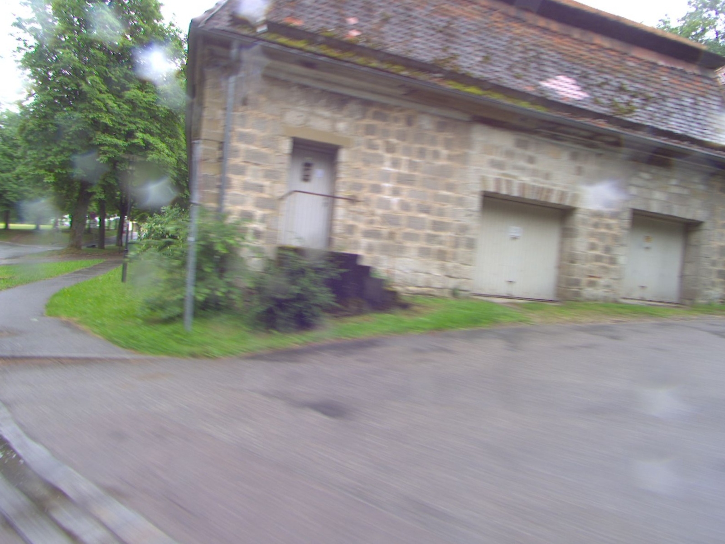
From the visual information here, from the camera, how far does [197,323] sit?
279 inches

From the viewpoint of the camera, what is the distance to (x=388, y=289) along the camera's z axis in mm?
9035

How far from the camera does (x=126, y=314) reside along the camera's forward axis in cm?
777

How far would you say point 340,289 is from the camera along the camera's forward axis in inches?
299

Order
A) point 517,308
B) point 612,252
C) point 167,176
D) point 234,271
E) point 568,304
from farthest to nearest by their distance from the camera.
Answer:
point 167,176 → point 612,252 → point 568,304 → point 517,308 → point 234,271

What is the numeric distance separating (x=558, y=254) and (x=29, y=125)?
24704mm

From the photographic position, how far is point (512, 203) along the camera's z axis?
10836mm

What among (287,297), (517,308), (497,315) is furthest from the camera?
(517,308)

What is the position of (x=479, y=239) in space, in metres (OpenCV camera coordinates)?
(2.71, -0.72, 10.57)

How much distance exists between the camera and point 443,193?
31.6ft

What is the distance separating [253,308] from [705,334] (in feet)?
24.4

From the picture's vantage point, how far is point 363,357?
5605 millimetres

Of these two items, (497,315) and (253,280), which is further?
(497,315)

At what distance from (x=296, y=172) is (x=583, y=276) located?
7.28 metres

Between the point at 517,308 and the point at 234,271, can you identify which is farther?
the point at 517,308

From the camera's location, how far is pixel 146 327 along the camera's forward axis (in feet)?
22.3

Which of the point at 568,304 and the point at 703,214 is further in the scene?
the point at 703,214

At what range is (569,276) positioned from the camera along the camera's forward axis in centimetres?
1111

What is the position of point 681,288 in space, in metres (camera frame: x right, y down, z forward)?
(8.94, 0.44, 13.03)

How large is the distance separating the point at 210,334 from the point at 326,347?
1.80 metres

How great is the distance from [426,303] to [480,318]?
114 centimetres

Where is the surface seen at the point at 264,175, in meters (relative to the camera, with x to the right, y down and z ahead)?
(-1.84, -1.73, 8.29)

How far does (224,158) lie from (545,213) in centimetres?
772
